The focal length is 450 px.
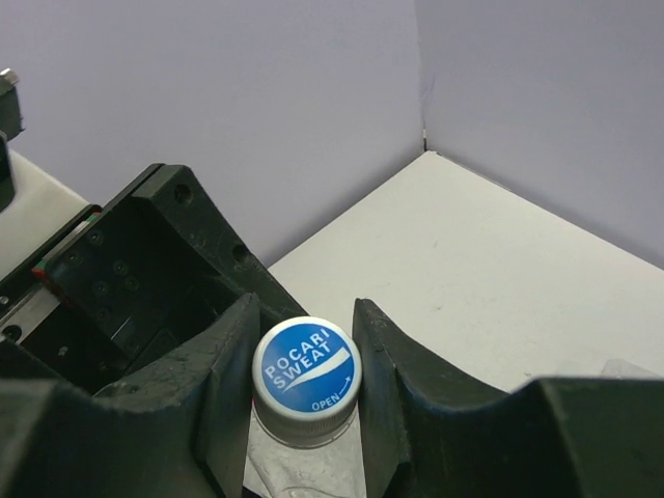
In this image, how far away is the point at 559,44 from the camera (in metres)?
0.62

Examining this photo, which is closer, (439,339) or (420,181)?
(439,339)

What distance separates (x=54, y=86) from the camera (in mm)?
497

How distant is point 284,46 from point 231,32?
89mm

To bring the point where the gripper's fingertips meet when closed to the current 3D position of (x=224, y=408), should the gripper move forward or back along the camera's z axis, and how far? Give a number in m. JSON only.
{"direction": "back", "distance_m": 0.061}

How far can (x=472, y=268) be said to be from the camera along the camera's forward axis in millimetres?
775

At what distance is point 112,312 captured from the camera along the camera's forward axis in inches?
6.09

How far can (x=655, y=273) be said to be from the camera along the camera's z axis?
2.315 feet

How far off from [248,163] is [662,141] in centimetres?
57.8

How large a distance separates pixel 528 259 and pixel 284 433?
732 mm

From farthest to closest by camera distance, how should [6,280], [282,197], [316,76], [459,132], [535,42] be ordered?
[459,132] > [282,197] > [316,76] > [535,42] > [6,280]

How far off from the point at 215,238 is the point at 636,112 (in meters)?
0.64

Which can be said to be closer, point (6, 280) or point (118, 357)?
point (6, 280)

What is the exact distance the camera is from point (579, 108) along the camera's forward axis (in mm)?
654

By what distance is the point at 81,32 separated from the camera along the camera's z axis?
487 millimetres

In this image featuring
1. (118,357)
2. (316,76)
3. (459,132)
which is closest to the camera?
(118,357)

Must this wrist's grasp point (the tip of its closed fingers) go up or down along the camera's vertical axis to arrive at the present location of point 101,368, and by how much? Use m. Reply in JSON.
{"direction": "down", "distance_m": 0.026}

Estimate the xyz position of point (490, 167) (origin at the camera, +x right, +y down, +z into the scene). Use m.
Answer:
(0.303, -0.156, 0.875)

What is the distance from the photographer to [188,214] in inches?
6.39

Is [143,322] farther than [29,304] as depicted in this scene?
Yes

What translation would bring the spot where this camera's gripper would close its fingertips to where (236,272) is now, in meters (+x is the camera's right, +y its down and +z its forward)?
(-0.028, -0.009, 0.021)

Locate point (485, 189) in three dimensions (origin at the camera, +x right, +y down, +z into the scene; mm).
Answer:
(296, -116, 886)

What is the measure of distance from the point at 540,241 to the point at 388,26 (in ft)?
1.47

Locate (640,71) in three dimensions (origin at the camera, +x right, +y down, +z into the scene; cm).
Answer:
(37.8, -21.8, 56.1)

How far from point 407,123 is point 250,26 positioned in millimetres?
414

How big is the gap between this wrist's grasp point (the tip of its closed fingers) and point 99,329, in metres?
0.07

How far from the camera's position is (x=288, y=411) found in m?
0.11
